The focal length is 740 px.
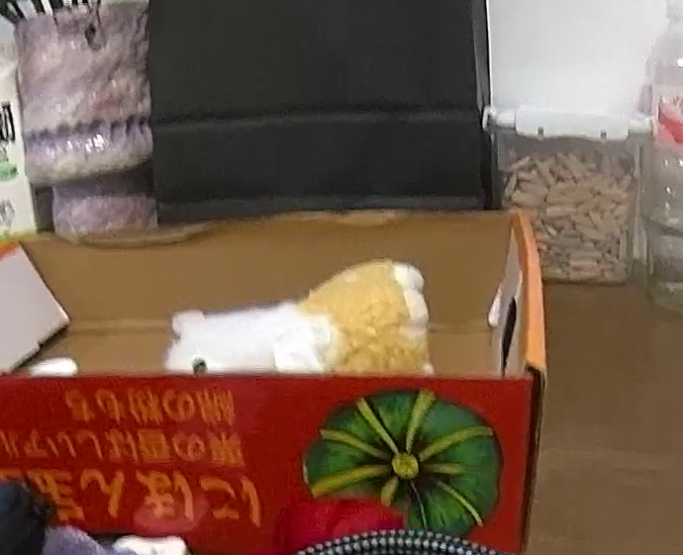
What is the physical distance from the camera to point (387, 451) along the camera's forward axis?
0.211 metres

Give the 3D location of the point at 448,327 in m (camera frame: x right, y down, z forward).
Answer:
(0.063, 0.029, 0.434)

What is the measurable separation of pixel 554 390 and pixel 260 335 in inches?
5.80

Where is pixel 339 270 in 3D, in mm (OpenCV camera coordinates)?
(-2, -4, 440)

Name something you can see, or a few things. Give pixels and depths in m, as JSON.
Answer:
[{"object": "red cardboard box", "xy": [152, 444], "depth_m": 0.227}]

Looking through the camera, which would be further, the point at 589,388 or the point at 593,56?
the point at 593,56

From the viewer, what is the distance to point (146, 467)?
0.231m

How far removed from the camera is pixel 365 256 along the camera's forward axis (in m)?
0.433

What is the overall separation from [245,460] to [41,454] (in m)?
0.078

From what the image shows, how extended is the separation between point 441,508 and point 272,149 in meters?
0.391

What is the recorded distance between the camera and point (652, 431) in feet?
1.002

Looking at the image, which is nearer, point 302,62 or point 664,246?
point 664,246

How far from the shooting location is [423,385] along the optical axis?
20.2cm

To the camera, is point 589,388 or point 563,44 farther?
point 563,44

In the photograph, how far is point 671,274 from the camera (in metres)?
0.473

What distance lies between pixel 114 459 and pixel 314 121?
0.361 meters

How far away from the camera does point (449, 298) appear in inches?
16.95

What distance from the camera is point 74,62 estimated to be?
567 millimetres
